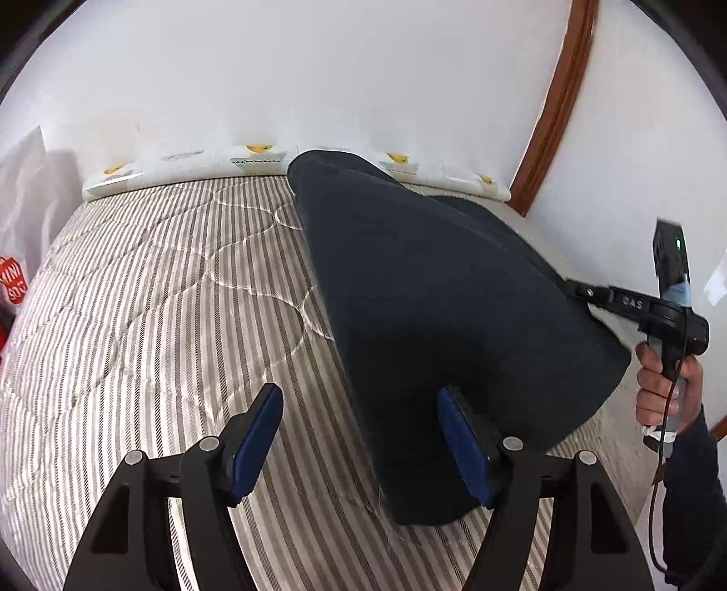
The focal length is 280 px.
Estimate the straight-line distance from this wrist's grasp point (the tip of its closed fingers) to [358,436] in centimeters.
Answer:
4.1

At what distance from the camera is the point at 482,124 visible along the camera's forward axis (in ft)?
1.518

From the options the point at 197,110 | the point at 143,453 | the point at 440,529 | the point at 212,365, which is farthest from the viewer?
the point at 197,110

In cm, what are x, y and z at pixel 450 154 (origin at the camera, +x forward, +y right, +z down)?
(49.4, 18.8, -32.4)

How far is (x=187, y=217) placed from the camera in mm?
258

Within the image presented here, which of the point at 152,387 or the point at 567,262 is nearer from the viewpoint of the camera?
the point at 152,387

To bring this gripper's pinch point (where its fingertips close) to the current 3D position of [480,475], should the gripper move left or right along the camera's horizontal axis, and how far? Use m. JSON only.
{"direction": "right", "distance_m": 0.035}

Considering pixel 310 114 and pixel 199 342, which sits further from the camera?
pixel 310 114

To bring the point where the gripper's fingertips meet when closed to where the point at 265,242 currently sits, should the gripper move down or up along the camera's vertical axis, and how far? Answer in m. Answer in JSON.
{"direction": "up", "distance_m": 0.099}

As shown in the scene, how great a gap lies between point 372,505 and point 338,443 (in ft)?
0.132

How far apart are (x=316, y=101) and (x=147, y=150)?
0.275 meters

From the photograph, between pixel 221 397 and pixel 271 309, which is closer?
pixel 221 397

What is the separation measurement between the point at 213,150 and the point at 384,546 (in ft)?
1.567

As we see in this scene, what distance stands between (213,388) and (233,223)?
18.6 cm

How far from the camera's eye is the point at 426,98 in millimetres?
392

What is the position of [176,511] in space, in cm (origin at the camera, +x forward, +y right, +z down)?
(9.1, -9.3, 10.2)

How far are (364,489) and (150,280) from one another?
0.738 ft

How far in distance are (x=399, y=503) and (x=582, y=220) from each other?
74.3cm

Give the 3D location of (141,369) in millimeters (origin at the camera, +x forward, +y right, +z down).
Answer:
(138, -142, 38)

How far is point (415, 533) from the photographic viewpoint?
0.368 ft

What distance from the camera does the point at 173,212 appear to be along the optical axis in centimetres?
26.0

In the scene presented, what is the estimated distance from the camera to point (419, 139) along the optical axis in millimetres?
451

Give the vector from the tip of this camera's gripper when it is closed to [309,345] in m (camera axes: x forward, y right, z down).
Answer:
(0.054, -0.033, -0.012)

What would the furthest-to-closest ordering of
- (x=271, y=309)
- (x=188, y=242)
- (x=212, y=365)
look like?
(x=188, y=242) → (x=271, y=309) → (x=212, y=365)

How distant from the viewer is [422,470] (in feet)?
0.354

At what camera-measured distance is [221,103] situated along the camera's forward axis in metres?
0.286

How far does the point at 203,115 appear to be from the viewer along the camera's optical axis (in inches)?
11.31
